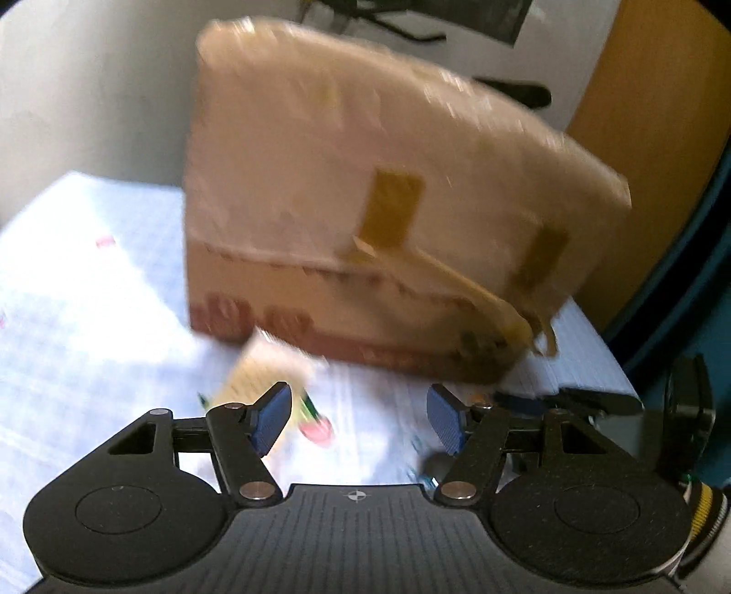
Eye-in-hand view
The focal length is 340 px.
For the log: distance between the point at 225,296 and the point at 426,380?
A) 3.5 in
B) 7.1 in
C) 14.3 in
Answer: B
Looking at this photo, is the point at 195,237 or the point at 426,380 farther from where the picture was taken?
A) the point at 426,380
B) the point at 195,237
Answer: A
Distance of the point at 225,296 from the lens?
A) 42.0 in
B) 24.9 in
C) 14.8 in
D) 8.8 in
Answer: D
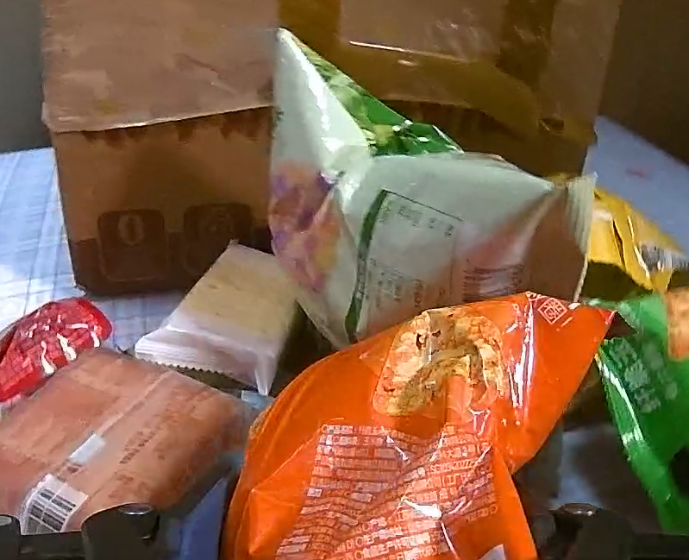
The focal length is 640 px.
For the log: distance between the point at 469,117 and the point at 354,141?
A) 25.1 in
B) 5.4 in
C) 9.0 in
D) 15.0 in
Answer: B
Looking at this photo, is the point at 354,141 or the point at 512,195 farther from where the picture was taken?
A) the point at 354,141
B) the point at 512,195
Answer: A
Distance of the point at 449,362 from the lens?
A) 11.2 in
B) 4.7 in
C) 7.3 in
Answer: B
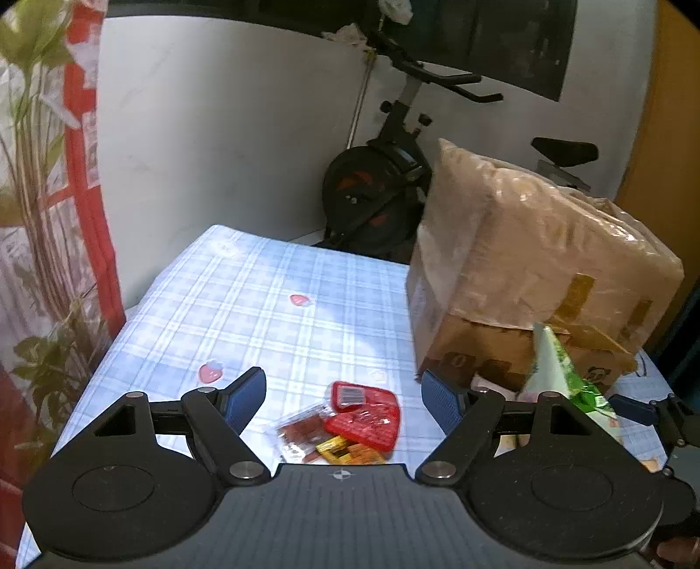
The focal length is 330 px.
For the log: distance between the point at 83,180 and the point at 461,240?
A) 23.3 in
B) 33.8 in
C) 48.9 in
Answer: A
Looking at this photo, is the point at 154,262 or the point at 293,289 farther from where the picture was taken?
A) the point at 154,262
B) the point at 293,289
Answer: A
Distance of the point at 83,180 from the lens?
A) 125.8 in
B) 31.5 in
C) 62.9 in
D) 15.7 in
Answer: D
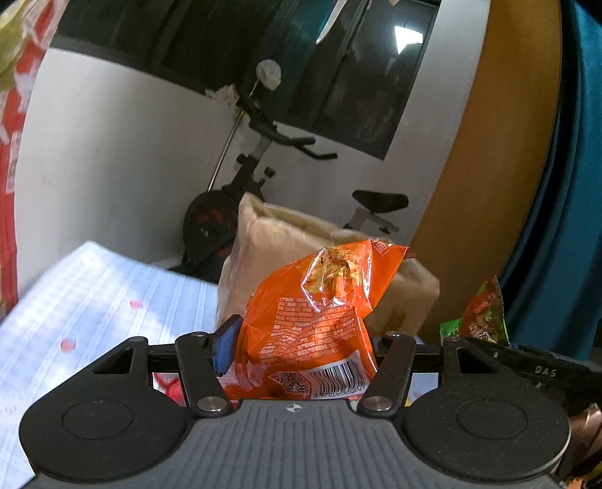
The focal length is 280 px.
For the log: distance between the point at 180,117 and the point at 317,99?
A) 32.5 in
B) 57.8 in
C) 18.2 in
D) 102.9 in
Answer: A
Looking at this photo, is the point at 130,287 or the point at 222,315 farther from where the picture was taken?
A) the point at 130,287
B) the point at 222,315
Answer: A
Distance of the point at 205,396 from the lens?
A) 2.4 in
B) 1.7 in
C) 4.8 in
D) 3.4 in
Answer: A
